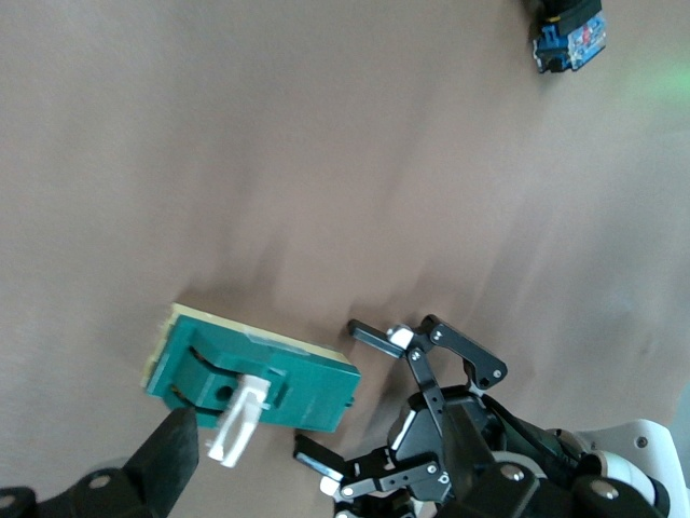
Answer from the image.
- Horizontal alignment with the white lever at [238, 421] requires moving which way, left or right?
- left
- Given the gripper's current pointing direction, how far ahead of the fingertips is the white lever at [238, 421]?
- roughly 4.3cm
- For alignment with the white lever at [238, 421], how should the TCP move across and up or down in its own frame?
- left: 4.3cm and down: 2.6cm
